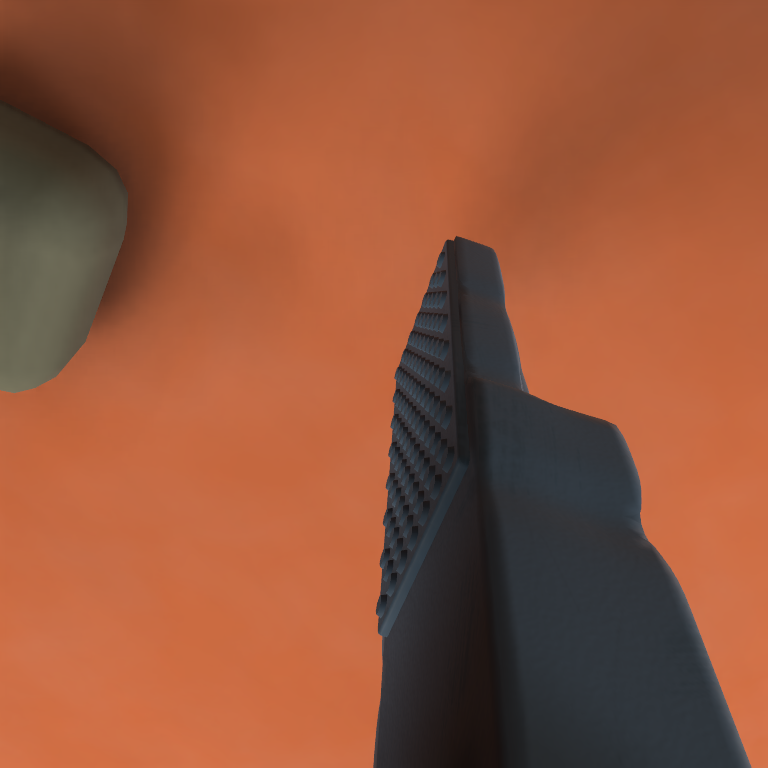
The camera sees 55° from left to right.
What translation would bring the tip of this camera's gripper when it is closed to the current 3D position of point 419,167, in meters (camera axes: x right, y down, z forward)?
(0.001, -0.033, 0.018)

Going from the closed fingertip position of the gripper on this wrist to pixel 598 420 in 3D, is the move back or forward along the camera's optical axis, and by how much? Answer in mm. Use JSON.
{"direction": "back", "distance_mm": 53}

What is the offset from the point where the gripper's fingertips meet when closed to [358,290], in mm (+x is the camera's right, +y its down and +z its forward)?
(-13, -8, 35)

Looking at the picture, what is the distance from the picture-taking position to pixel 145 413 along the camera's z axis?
20.1 cm

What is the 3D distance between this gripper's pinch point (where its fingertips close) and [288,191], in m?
0.046

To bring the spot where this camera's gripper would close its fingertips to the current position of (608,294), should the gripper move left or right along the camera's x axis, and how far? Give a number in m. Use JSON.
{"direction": "right", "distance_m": 0.047}

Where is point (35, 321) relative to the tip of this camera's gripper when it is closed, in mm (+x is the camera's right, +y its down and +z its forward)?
(-77, 2, 5)

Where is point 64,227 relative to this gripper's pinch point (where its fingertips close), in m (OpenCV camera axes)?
(-0.067, -0.015, -0.004)

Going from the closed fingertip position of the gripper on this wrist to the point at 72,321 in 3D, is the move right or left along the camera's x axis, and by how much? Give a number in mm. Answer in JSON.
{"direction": "left", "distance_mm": 72}

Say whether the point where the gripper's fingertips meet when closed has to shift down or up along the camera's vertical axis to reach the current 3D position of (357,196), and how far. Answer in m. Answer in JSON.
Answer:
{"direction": "up", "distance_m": 0.027}

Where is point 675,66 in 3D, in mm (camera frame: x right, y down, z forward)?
(59, -64, 149)

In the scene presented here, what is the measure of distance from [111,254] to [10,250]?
0.021 meters

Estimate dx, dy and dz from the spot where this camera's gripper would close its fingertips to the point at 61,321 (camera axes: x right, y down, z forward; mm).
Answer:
(-73, 2, 9)

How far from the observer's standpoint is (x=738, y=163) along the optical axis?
0.158 meters

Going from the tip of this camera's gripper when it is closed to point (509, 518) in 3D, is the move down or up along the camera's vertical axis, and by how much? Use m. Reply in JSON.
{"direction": "down", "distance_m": 0.028}

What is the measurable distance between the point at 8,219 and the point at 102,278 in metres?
0.024

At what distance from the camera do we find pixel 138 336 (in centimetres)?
18.8

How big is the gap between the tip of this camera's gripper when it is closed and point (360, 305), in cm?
3.9

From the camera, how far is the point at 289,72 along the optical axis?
0.503 ft

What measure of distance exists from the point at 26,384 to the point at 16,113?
5.6cm
